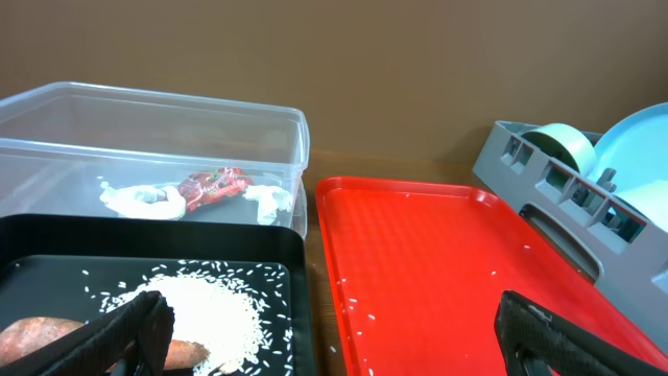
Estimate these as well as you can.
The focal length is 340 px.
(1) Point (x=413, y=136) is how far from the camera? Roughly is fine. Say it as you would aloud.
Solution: Sixty-four centimetres.
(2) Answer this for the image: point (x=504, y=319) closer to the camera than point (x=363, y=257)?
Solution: Yes.
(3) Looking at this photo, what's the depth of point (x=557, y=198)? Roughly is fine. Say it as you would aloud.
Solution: Forty-six centimetres.
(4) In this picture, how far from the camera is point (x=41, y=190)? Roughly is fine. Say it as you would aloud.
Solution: Thirty-one centimetres.
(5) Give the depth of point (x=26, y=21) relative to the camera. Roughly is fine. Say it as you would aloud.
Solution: Forty-seven centimetres.
